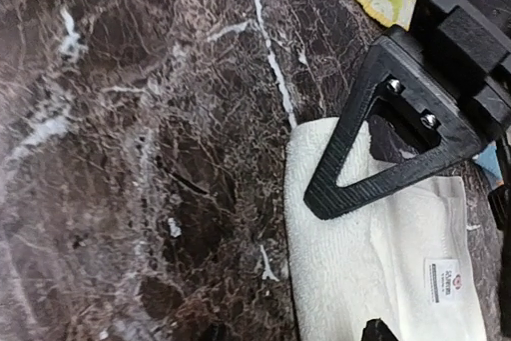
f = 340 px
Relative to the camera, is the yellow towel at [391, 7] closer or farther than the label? Farther.
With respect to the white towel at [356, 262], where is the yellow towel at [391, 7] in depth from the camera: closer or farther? Farther.
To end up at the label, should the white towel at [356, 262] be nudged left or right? Right.
